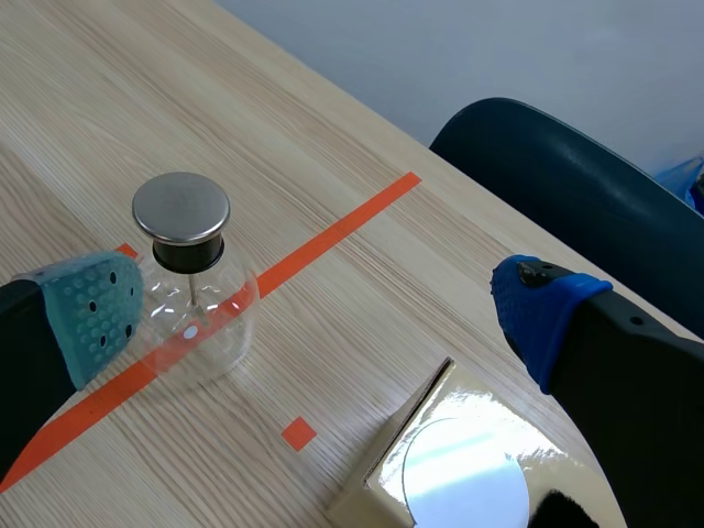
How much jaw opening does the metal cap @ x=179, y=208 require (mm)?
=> 48 millimetres
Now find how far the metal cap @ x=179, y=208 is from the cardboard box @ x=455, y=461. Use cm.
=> 20 centimetres
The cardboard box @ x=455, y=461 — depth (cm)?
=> 23 centimetres
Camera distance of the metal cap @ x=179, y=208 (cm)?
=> 23 centimetres
